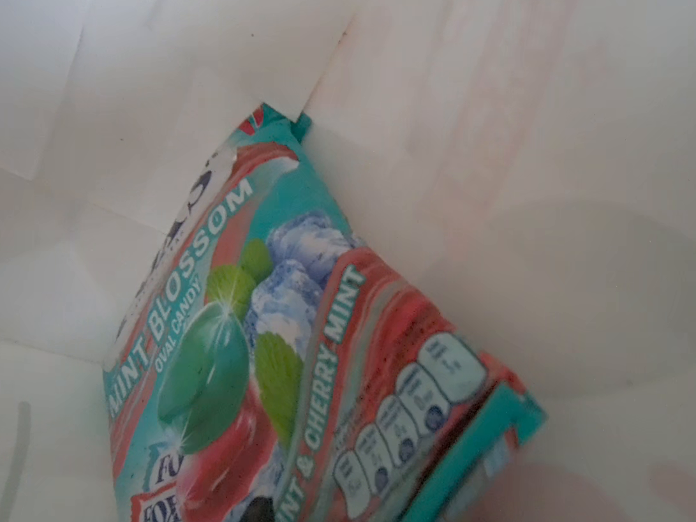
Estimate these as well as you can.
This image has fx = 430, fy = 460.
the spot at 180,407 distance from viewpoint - 15.0 centimetres
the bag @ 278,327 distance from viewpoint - 12.6 centimetres
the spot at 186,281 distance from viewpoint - 16.3 centimetres
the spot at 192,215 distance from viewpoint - 17.0 centimetres
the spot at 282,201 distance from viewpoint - 13.4 centimetres
